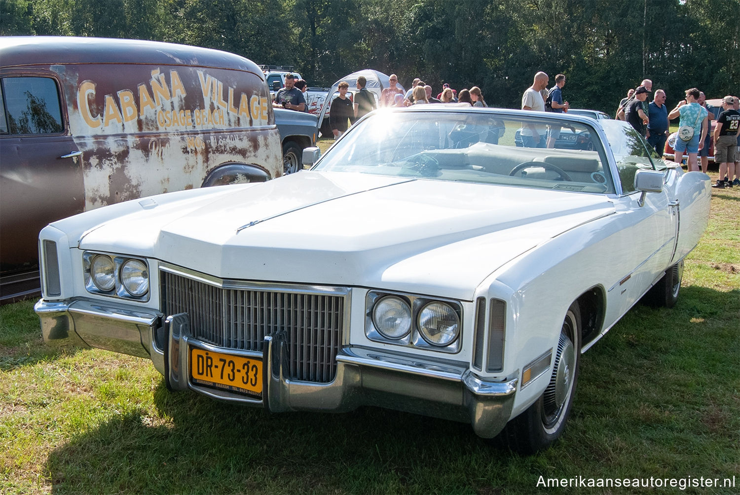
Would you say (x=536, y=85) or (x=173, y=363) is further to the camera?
(x=536, y=85)

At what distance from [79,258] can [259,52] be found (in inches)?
1764

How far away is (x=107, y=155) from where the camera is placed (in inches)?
218

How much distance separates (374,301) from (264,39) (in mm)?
45763

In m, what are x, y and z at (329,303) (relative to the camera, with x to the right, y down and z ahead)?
(-0.15, 0.21, 2.47)

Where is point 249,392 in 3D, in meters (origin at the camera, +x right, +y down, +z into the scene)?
(-0.47, 0.57, 2.54)

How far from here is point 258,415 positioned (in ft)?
10.5

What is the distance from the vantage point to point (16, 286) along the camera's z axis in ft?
16.3

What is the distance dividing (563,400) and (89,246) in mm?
2337

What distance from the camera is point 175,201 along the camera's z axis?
383 cm

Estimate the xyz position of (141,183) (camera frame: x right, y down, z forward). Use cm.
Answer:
(-205, -57, 582)

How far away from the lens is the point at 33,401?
11.1 ft

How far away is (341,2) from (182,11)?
14099mm

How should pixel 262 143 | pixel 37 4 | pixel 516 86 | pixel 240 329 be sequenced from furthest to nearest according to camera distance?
1. pixel 37 4
2. pixel 516 86
3. pixel 262 143
4. pixel 240 329

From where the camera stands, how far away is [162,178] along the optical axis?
6008 mm

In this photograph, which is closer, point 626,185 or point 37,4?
point 626,185

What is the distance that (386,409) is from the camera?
330 centimetres

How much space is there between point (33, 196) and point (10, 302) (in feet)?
2.72

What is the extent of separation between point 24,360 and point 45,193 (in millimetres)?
1682

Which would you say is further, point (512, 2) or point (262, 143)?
point (512, 2)

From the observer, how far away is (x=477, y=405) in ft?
7.33

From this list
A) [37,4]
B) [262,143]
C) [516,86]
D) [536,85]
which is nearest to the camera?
[262,143]

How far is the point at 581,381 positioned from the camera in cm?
377
